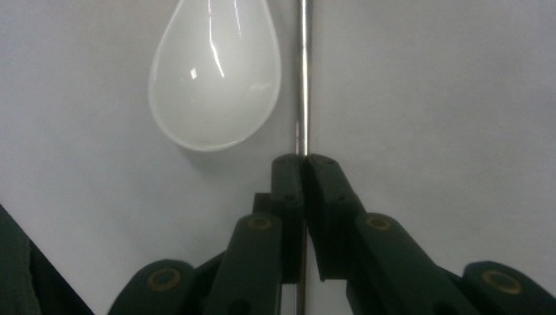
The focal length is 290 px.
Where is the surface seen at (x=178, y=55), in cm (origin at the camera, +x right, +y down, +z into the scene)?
(-3.6, -3.7, 10.4)

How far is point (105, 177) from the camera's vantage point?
4.44 inches

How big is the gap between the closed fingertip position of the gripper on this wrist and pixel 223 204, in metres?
0.03

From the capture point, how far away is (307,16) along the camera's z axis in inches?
4.11

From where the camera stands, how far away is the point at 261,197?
0.08 m

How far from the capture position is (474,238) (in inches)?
4.34

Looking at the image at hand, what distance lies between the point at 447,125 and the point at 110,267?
0.475ft

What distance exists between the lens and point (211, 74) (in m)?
0.10

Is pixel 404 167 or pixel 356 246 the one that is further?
pixel 404 167

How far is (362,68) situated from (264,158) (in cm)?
5.0

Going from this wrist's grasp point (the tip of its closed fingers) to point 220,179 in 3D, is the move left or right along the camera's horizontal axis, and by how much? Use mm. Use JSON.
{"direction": "left", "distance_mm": 31}

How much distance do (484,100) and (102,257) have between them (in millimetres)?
162

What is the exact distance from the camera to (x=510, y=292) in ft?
0.16

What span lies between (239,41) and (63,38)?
0.223 feet

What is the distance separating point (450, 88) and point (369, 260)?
0.262 ft

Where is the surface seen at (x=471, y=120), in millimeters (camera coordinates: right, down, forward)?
(72, -14, 106)

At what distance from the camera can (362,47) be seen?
0.344 feet

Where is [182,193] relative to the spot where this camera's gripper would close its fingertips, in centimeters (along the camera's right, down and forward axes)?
(-4.6, 0.8, 0.0)

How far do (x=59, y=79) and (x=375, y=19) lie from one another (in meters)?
0.12

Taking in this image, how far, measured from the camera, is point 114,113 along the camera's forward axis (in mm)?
110

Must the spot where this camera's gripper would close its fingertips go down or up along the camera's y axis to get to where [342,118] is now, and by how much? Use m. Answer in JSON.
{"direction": "up", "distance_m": 0.021}

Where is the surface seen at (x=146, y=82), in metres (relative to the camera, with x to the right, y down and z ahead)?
(-0.050, -0.029, 0.109)

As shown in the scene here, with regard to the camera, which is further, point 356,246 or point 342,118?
point 342,118

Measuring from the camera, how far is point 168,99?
0.09m
